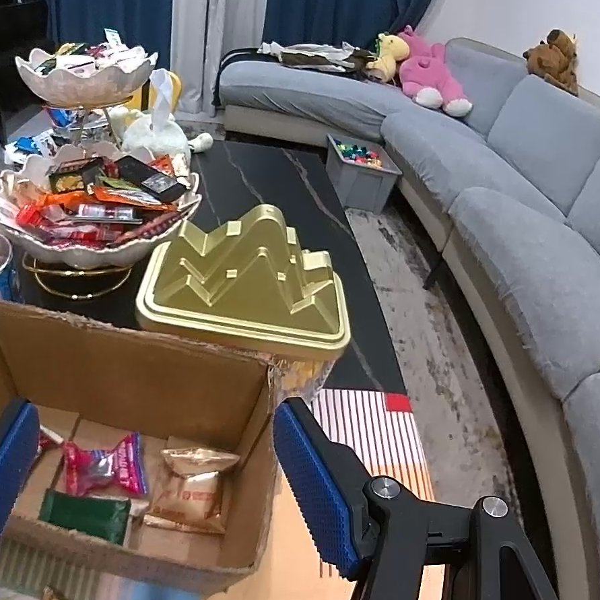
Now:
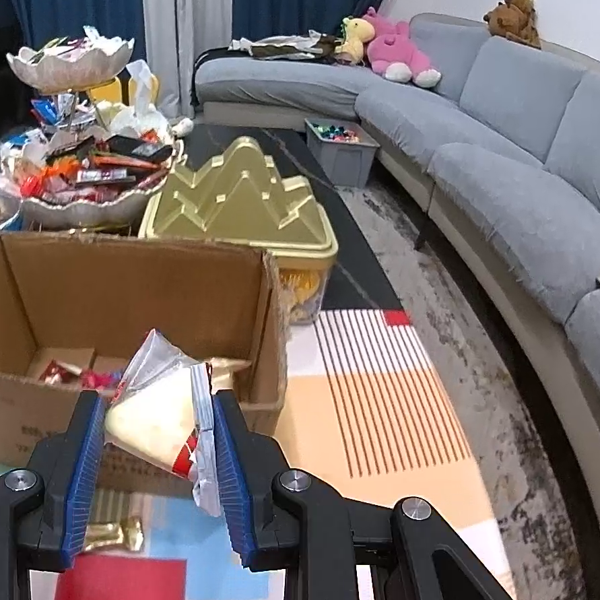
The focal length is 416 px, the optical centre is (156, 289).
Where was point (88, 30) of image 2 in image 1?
[109, 35]
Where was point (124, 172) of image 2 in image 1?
[130, 211]
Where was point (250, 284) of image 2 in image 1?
[249, 391]
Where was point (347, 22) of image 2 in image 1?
[383, 38]
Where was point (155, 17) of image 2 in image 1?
[185, 10]
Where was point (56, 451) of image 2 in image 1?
on the gripper
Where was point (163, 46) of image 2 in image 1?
[191, 40]
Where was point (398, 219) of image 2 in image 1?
[411, 252]
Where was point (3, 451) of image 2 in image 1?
out of view
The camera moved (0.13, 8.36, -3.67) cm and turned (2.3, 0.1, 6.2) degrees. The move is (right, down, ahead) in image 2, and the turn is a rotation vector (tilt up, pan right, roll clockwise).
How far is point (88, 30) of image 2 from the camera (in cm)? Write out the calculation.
Match in image 1: (109, 35)
Lens distortion: too large to triangulate
Depth ~ 63.8 cm
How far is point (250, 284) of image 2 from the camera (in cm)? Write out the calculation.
Match in image 1: (249, 391)
Lens distortion: small
Without the rotation = (249, 391) rotated by (-2.3, -0.1, -6.2) degrees = (261, 398)
Disparity in y = 398 - 284 = 114 px
Pixels from centre = 398 - 289 = 109 px
Depth = (focal length * move down - pixels from centre * move ahead) / disparity = (416 * 8.36 - 109 * (-3.67)) / 114 = (3477.76 - (-400.03)) / 114 = 3877.79 / 114 = 34.0 cm
